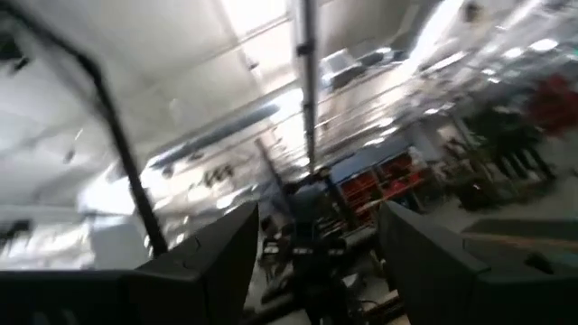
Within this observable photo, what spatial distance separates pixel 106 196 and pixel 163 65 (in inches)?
86.13

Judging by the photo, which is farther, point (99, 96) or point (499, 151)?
point (499, 151)

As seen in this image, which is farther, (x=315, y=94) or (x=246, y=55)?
(x=315, y=94)

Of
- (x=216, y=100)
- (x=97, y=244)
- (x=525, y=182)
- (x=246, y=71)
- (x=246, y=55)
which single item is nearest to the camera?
(x=246, y=55)

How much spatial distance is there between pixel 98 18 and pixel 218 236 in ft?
8.62

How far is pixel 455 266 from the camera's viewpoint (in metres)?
0.06

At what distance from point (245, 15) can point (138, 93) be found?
4.312 feet

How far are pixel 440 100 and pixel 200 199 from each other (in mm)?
4693

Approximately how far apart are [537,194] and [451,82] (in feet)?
7.61

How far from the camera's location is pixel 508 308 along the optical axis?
0.05 metres

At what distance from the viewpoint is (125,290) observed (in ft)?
0.12

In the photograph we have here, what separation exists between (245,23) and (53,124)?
200.7cm

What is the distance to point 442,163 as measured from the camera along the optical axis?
516.7cm

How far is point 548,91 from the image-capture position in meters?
4.70

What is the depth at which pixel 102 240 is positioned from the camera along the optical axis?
392.4cm

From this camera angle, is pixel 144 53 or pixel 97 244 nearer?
pixel 144 53

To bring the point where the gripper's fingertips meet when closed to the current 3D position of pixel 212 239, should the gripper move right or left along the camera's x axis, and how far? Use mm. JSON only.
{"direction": "left", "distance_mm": 31}

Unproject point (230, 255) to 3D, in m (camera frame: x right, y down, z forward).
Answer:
(-0.016, 0.023, 0.076)

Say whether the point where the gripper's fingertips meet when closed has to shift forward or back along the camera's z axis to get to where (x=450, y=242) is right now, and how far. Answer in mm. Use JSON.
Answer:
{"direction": "back", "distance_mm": 37}

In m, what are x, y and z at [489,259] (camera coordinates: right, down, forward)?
(0.043, 0.020, 0.063)

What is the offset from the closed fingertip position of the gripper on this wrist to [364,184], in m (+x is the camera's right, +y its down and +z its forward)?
(1.351, 0.324, 5.443)

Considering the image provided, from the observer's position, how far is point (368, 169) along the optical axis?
18.261ft

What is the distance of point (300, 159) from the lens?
5758 millimetres

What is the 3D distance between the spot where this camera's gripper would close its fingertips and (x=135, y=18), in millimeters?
2623

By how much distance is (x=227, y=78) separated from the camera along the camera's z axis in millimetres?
3257

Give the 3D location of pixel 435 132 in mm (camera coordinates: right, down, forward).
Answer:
(2591, -617, 5291)

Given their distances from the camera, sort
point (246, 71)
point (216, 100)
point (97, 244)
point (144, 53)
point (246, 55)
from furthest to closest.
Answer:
1. point (97, 244)
2. point (216, 100)
3. point (246, 71)
4. point (246, 55)
5. point (144, 53)
